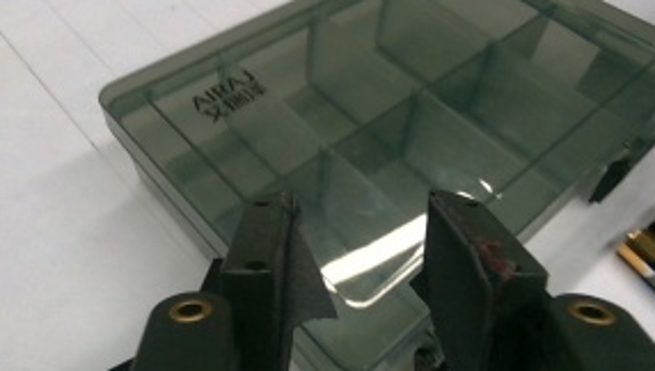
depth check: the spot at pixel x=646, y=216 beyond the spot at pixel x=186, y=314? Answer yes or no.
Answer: Yes
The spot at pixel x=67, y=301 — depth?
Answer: 174 mm
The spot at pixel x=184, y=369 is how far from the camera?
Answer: 59 mm
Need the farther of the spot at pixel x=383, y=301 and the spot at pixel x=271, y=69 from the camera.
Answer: The spot at pixel x=271, y=69
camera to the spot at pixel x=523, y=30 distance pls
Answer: 228 mm
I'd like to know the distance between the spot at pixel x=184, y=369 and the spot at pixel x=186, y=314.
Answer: 13 mm
